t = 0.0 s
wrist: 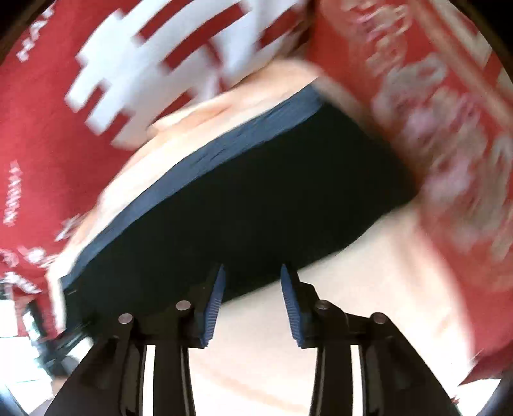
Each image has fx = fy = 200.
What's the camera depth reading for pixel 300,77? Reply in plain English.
About 18.3 centimeters.
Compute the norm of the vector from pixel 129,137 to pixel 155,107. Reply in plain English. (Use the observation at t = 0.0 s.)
Around 5.8 centimeters.
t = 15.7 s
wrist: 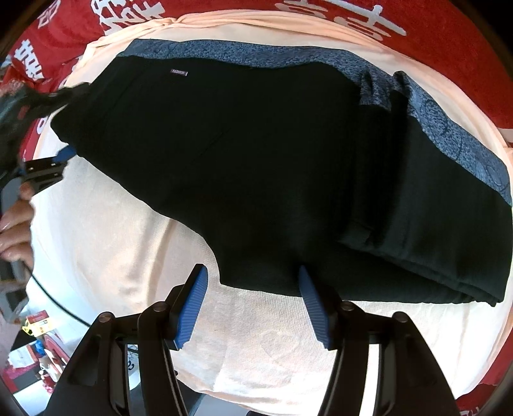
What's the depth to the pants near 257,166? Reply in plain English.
Roughly 12.2 centimeters from the viewpoint.
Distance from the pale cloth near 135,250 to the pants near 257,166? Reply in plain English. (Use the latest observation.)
Estimated: 14.2 centimeters.
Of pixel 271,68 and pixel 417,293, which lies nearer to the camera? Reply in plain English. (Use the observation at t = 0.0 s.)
Going with pixel 417,293.
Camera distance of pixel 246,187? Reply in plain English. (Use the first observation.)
Close to 16.3 centimeters.
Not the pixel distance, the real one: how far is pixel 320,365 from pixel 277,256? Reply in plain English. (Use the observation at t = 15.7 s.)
It's about 10.8 centimeters.
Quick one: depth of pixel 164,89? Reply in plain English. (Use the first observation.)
Pixel 164,89 sits about 16.8 centimeters away.
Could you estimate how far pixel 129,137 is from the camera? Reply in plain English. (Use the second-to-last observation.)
20.6 centimeters or so.
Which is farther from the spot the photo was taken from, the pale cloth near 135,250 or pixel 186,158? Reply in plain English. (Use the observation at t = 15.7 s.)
I'd go with the pale cloth near 135,250.
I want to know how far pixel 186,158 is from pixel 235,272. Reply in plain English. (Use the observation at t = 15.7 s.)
My estimate is 8.6 centimeters.
